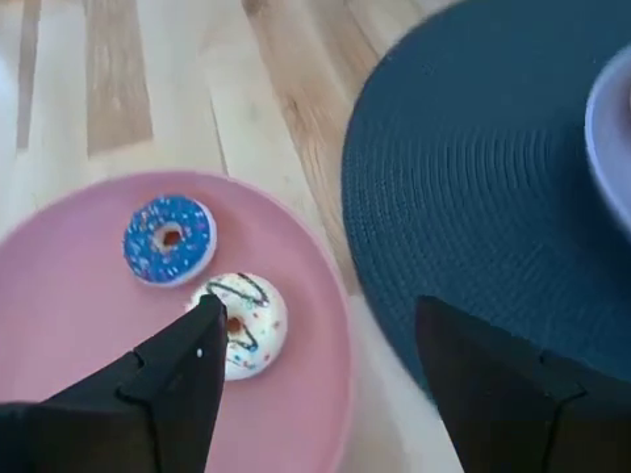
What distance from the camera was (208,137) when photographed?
10.73 inches

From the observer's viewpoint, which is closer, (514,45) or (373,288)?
(373,288)

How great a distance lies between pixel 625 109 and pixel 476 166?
0.081 m

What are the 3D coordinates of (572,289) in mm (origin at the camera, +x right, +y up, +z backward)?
(118, -25, -207)

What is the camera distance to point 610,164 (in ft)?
0.764

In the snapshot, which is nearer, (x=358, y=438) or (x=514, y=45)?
(x=358, y=438)

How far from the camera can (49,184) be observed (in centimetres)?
26.2

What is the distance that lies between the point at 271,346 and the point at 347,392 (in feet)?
0.120

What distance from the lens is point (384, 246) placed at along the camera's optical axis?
0.224 m

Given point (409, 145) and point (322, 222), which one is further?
point (409, 145)

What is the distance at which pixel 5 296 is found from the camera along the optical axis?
0.668ft

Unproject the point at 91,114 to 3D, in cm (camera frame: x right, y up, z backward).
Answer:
(-16.0, 8.7, -29.2)

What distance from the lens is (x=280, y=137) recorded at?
268mm

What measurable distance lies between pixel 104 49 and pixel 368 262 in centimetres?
27.7

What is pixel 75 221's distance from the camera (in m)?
0.217

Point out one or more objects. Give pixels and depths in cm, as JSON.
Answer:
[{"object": "small blue donut", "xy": [168, 242], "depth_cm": 20.9}, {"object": "small white donut", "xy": [241, 322], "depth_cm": 18.8}]

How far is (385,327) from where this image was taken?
202 millimetres

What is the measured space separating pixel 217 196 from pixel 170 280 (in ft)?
0.164
